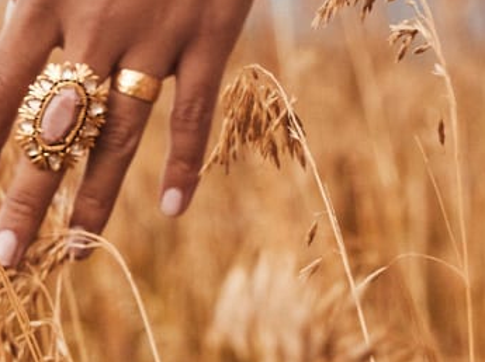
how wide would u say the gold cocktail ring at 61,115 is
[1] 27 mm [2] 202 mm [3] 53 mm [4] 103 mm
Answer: 1
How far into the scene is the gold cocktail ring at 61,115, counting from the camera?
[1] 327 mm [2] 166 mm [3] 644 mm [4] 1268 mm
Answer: 3
